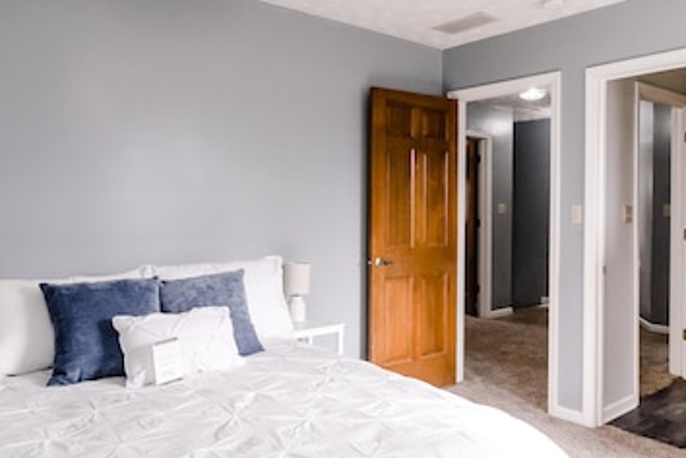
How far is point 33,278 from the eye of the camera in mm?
2765

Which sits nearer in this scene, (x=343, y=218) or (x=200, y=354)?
(x=200, y=354)

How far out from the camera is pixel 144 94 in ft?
10.0

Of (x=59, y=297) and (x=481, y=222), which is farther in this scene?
(x=481, y=222)

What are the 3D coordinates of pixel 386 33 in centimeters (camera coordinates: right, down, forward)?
(31, -137, 400)

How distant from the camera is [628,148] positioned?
3.75 m

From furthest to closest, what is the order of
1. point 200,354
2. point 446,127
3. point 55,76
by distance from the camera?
point 446,127, point 55,76, point 200,354

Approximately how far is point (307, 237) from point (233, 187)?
60 cm

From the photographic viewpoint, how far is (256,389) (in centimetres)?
208

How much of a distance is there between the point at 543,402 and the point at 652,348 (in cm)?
213

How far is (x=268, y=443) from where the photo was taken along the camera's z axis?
1.58 meters

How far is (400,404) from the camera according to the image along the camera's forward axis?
186 cm

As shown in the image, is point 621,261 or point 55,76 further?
point 621,261

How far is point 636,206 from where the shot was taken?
3837mm

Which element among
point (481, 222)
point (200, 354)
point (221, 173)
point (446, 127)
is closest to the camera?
point (200, 354)

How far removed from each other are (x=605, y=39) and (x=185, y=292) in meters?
2.76

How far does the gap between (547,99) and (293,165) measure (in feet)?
11.9

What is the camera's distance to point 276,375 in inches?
88.3

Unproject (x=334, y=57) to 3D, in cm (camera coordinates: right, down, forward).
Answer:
(-5, -113, 378)

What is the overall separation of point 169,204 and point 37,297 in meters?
0.88

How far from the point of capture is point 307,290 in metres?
3.38

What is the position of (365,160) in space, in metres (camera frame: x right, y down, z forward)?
(0.16, -0.47, 3.94)

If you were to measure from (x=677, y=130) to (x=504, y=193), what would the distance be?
279cm
